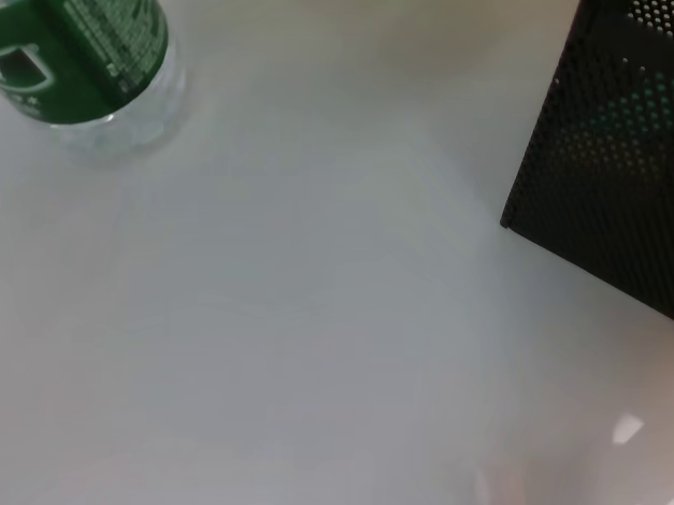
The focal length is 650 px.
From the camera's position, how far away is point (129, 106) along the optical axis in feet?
0.696

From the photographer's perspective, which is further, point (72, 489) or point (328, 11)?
point (328, 11)

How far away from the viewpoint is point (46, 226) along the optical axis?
9.12 inches

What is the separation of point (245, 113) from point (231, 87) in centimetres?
1.3

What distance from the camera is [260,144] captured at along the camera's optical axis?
0.235 m

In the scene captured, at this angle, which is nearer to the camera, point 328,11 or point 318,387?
point 318,387

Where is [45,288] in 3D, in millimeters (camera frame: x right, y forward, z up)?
(-99, 224, -12)

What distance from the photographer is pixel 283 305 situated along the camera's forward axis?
0.700ft

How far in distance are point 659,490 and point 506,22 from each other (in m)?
0.165

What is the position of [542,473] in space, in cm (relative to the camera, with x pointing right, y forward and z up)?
(5.9, 18.9, -6.4)

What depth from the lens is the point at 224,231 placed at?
0.736 ft

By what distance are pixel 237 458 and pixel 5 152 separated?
14.2 cm

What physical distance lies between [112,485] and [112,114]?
0.379ft

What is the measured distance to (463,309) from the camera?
20.7cm

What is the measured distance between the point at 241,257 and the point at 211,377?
0.134 ft

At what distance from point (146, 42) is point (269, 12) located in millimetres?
67

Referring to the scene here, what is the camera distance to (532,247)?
211 millimetres

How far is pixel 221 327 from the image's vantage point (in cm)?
21.3

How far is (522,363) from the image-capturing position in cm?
20.0

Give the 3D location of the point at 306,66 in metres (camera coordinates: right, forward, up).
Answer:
(-0.011, 0.244, 0.070)
